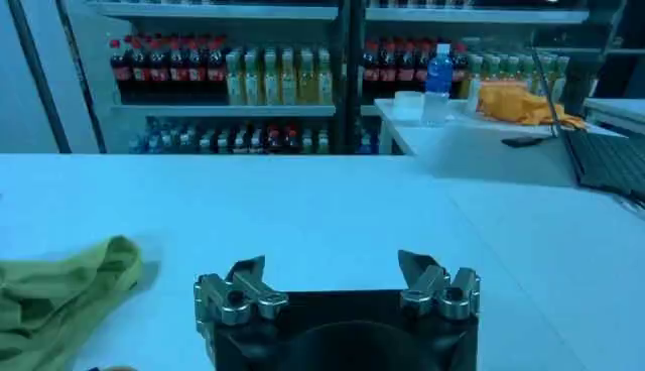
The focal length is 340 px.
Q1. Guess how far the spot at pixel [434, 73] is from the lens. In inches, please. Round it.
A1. 35

